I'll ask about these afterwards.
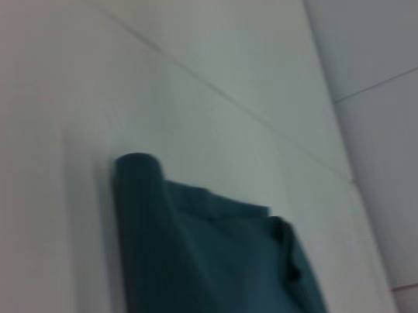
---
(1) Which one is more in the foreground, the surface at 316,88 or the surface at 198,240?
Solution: The surface at 198,240
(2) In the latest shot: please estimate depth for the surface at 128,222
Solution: 312 millimeters
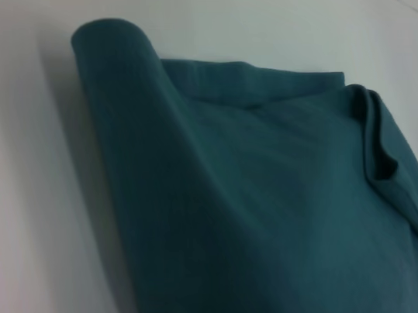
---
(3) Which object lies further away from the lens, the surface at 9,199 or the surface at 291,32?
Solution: The surface at 291,32
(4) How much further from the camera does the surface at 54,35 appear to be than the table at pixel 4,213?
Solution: 39 millimeters
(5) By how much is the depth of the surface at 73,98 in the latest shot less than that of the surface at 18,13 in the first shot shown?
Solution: 109 millimeters
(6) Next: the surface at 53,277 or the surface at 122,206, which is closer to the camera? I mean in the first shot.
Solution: The surface at 53,277
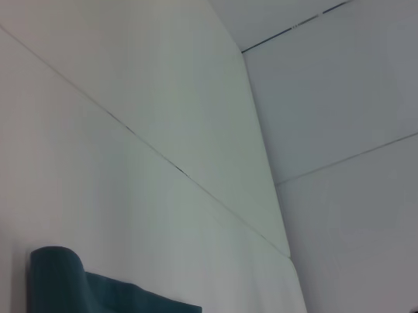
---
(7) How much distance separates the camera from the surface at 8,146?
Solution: 326 millimeters
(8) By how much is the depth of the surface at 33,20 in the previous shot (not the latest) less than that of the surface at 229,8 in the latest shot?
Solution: 928 millimeters
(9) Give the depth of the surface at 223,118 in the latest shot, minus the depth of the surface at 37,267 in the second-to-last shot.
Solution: 703 millimeters
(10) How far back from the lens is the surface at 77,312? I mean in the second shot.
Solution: 167 millimeters
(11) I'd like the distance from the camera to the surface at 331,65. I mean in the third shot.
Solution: 1109 millimeters
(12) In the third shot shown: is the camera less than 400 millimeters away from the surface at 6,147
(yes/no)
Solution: Yes
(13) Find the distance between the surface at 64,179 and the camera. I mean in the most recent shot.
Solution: 370 millimeters
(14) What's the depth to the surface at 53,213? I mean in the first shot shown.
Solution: 268 millimeters
